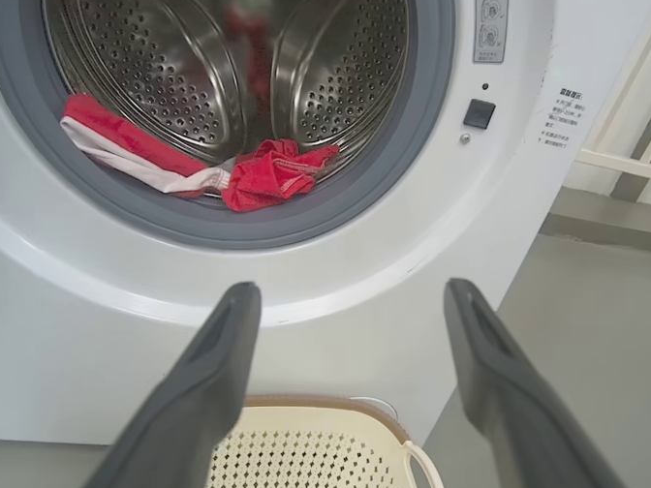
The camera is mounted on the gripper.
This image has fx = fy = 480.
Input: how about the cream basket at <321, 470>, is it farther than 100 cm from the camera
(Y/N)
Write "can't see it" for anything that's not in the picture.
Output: N
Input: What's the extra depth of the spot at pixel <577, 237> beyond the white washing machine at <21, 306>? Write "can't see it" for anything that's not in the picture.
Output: 87.5 cm
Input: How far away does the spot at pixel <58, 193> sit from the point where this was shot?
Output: 37.7 cm
